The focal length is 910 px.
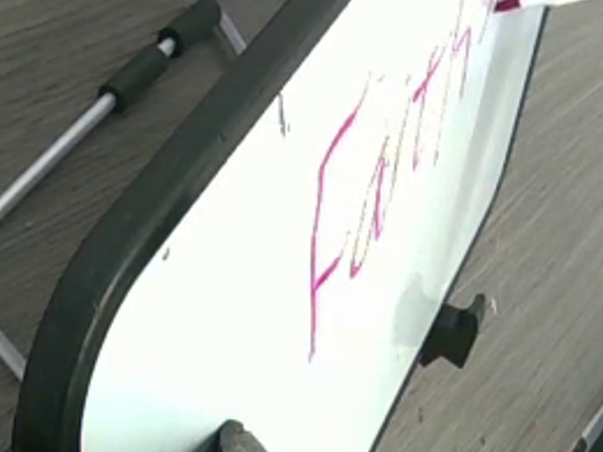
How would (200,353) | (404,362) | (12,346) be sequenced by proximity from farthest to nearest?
(404,362), (12,346), (200,353)

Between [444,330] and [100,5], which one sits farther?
[444,330]

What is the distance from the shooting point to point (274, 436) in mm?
176

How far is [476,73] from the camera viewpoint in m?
0.265

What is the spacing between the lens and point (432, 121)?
0.745ft

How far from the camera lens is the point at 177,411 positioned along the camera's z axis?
0.119 metres

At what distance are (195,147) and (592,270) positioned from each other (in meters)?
0.481

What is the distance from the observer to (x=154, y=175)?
0.101 m

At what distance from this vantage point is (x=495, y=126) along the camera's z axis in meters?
0.332

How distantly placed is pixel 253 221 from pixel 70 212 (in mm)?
154

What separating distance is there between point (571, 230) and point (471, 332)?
0.187 metres

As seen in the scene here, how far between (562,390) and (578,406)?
0.020 meters

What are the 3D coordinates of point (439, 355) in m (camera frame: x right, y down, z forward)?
(0.054, 0.052, 0.369)

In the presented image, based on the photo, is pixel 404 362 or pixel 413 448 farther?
pixel 413 448

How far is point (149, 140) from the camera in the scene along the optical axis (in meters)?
0.297

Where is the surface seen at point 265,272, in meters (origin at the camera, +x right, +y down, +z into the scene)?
(-0.006, 0.007, 0.136)

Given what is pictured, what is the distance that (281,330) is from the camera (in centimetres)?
15.5

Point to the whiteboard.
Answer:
(386,288)
